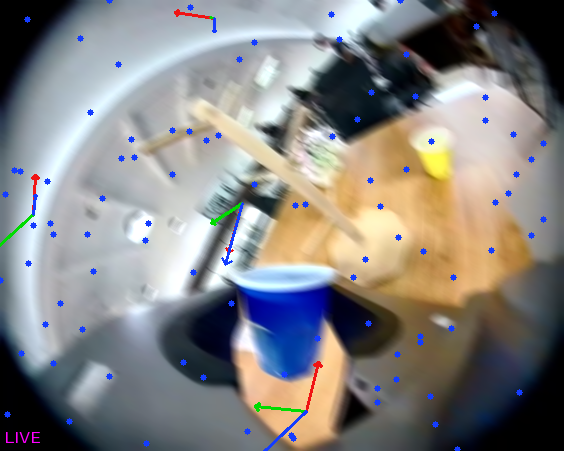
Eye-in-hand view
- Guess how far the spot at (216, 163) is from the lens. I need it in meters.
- 5.89 m
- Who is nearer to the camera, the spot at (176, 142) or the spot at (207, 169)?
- The spot at (176, 142)
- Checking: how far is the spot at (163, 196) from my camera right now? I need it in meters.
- 4.30 m
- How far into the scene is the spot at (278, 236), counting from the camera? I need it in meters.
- 0.56 m
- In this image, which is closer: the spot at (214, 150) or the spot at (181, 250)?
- The spot at (181, 250)
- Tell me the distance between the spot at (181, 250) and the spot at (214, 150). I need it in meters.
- 5.03 m
